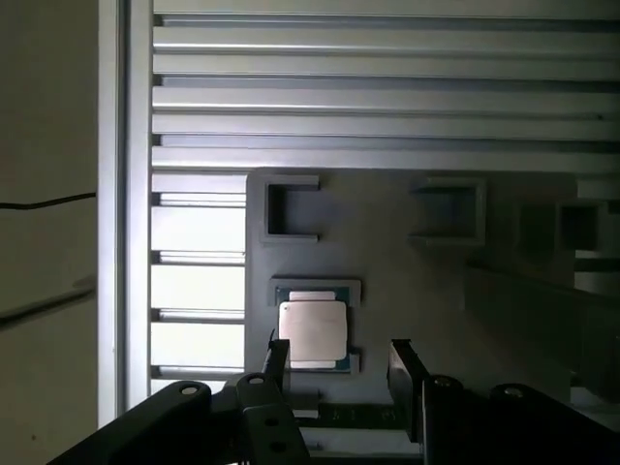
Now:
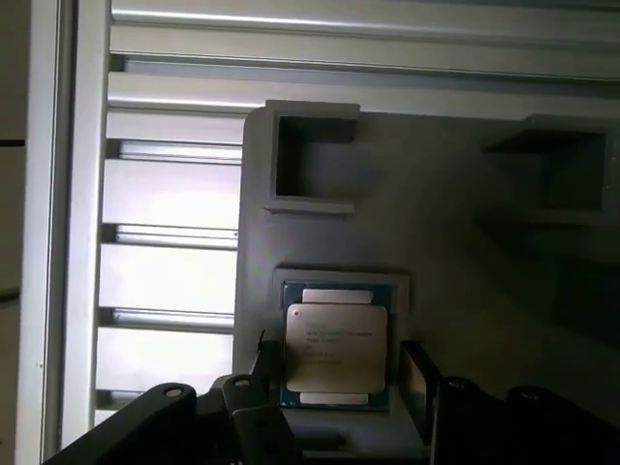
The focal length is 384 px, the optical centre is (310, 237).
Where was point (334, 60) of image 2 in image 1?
[306, 132]
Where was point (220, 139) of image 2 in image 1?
[229, 189]
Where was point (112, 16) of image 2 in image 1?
[153, 108]
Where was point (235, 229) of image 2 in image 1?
[243, 251]
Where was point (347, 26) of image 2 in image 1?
[314, 108]
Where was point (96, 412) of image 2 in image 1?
[151, 381]
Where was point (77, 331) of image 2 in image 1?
[136, 326]
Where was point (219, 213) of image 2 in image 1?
[231, 241]
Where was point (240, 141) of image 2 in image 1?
[244, 191]
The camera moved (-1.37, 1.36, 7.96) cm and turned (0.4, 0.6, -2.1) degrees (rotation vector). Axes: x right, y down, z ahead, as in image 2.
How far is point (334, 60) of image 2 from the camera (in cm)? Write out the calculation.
Same point in image 1: (306, 132)
Lens distortion: small
With the camera's turn undone = (306, 132) rotated by (-0.4, -0.6, 2.1) degrees = (306, 135)
Disparity in y = 135 - 60 = 75 px
Pixels from centre = 135 - 237 = -102 px
Depth = (focal length * move down - pixels from centre * move ahead) / disparity = (384 * 1.36 - (-102) * 7.96) / 75 = (522.24 - (-811.92)) / 75 = 1334.16 / 75 = 17.8 cm
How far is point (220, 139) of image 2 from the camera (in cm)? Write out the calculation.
Same point in image 1: (229, 189)
Lens distortion: small
With the camera's turn undone = (229, 189) rotated by (-0.4, -0.6, 2.1) degrees = (227, 189)
Disparity in y = 189 - 139 = 50 px
Pixels from centre = 189 - 237 = -48 px
Depth = (focal length * move down - pixels from centre * move ahead) / disparity = (384 * 1.36 - (-48) * 7.96) / 50 = (522.24 - (-382.08)) / 50 = 904.32 / 50 = 18.1 cm
